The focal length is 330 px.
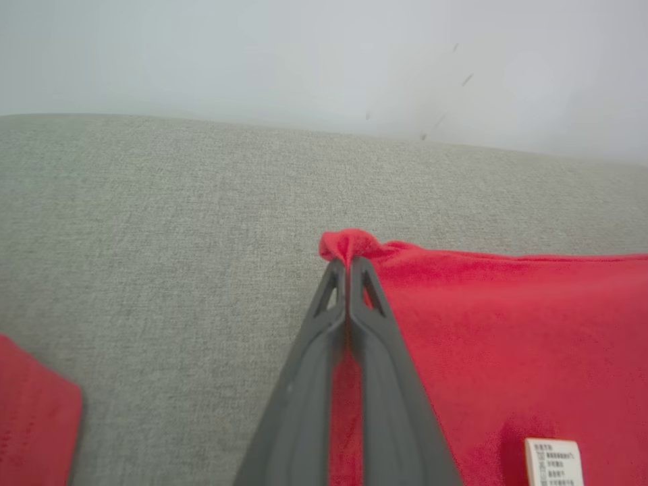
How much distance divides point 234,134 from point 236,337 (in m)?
0.17

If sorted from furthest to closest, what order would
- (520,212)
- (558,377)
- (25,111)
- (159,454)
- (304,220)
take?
(25,111), (520,212), (304,220), (558,377), (159,454)

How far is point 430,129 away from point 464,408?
404 millimetres

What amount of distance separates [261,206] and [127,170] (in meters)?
0.09

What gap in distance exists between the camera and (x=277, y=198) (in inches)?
7.79

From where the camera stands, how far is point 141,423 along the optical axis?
0.12 meters

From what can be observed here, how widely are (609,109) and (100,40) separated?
2.169 ft

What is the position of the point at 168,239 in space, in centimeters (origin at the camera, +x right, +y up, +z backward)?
(-7.9, 0.2, -17.0)

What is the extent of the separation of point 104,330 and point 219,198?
88 millimetres

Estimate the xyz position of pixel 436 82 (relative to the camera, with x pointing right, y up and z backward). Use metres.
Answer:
(0.141, 0.203, -0.398)

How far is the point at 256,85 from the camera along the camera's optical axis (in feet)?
1.26

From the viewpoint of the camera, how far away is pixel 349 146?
0.26 meters

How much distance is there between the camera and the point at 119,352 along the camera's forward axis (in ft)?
0.43

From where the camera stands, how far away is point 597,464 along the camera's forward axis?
0.393 ft

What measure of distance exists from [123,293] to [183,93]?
1.044ft

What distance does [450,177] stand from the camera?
0.786 feet

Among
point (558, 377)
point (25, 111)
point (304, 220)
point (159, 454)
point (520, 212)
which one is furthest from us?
point (25, 111)

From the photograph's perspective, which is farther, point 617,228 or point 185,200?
point 617,228

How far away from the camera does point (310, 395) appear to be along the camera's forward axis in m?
0.06

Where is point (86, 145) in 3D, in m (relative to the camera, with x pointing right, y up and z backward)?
(-0.158, 0.065, -0.221)

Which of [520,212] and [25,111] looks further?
[25,111]

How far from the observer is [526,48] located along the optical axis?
372mm

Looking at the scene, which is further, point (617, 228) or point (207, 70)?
point (207, 70)
